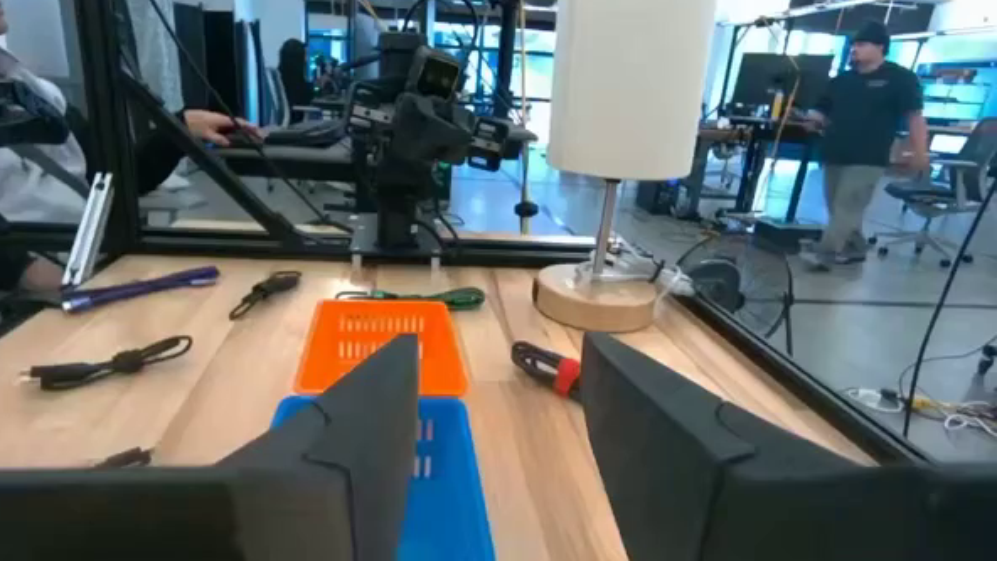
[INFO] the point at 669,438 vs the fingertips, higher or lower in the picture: Lower.
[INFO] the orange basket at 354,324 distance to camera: 475mm.
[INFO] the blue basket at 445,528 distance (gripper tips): 208mm.
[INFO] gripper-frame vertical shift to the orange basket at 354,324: Down by 163mm.
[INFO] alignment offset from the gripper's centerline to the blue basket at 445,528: Left by 15mm, down by 171mm.
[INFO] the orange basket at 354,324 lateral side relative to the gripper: Left.
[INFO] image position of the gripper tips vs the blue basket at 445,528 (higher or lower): Higher.
